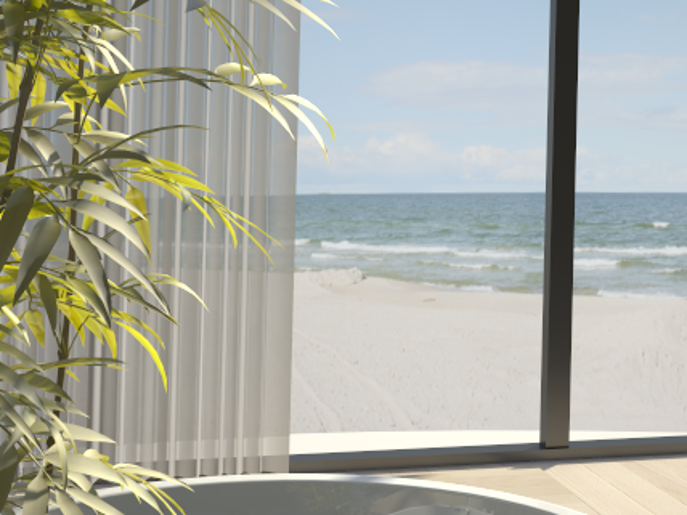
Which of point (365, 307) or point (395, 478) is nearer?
point (395, 478)

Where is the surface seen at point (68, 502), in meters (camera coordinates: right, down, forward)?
(-0.24, 0.22, 1.33)

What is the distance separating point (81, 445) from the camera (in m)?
3.96

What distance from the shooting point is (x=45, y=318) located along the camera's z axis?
3.93m

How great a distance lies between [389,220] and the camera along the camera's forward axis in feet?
48.2

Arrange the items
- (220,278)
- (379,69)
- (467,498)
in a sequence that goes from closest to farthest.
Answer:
(467,498) → (220,278) → (379,69)

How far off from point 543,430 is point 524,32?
34.9 ft

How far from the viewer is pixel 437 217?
580 inches

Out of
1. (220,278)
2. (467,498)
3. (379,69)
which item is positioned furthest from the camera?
(379,69)

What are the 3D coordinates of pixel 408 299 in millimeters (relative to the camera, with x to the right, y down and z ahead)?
(676, 423, 14799)

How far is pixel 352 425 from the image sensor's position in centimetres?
1489

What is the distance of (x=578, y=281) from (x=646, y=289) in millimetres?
714

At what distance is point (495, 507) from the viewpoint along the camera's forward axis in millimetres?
3371

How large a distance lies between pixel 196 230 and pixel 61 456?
2.61 metres

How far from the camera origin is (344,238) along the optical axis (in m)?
14.7

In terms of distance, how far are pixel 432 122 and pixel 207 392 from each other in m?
10.8

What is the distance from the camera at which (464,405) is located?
15.0 m

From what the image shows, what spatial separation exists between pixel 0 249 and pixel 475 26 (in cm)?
1363

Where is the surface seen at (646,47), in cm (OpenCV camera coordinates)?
(316, -218, 1453)

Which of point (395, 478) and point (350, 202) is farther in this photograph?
point (350, 202)

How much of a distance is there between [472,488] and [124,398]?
3.51 ft

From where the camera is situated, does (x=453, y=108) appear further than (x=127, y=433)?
Yes

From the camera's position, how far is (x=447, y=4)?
14486 mm
